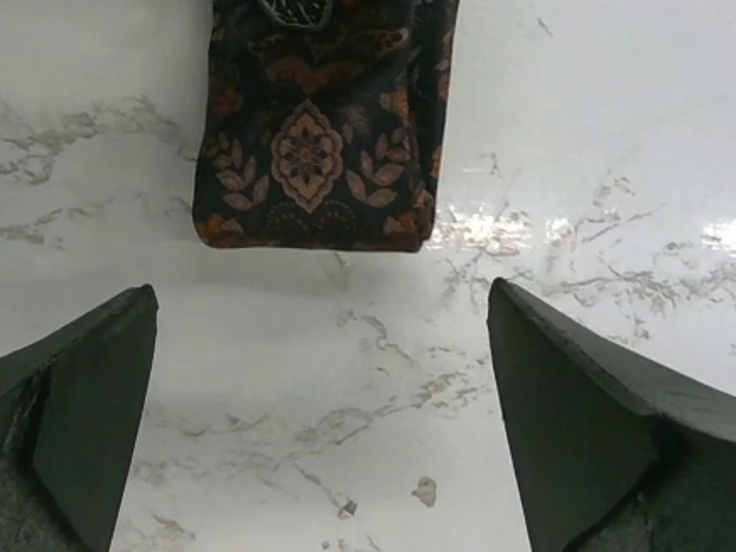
What is the distance that the fingertips are from the fabric seen at x=323, y=119? In millimeters, please.
41 mm.
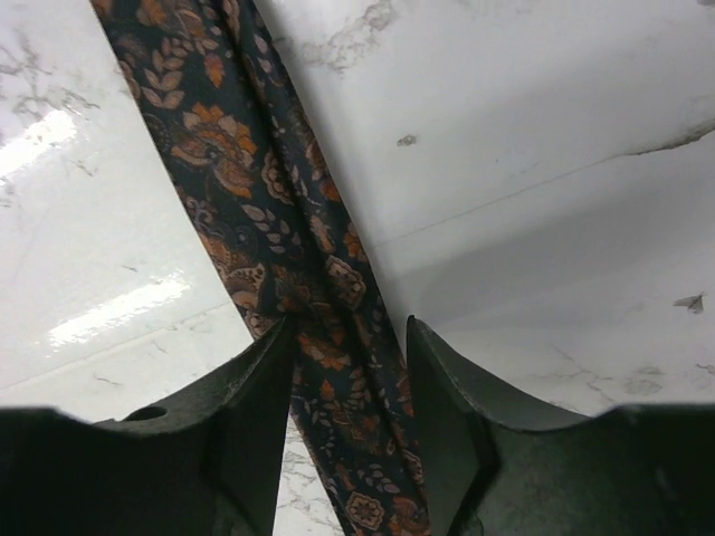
What is the distance that the fingertips are from the fabric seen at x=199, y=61? In millimeters, please.
92 mm.
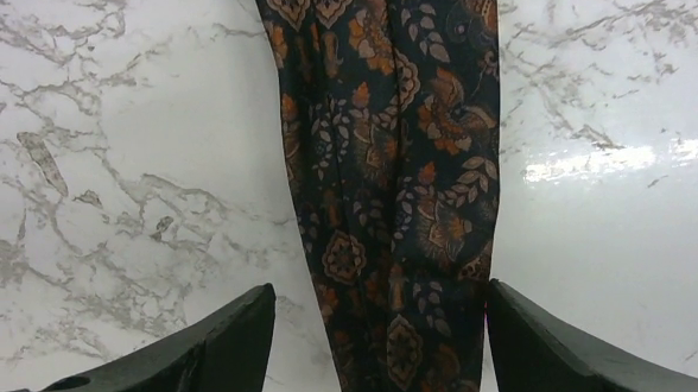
What is the distance that the fingertips are from the fabric seen at x=381, y=32? In millimeters, please.
81 mm.
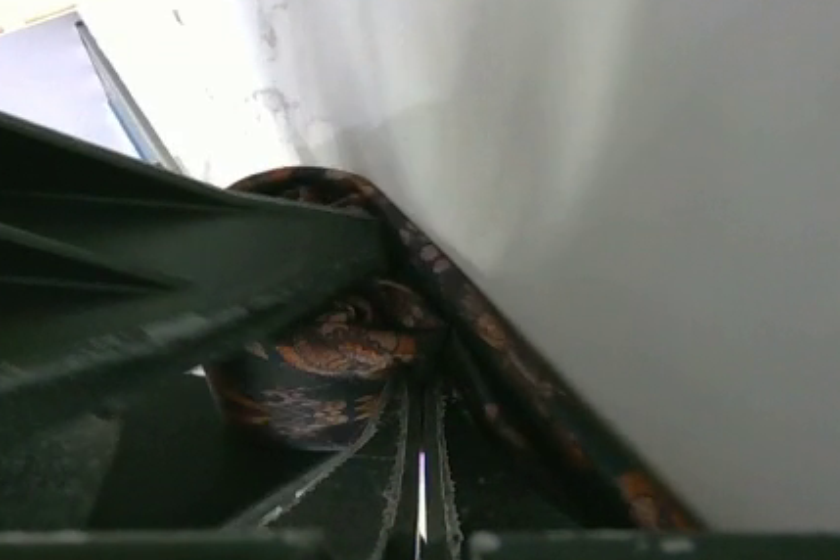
What is the distance that the fingertips are from the fabric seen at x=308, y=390? In millimeters, please.
24 mm.
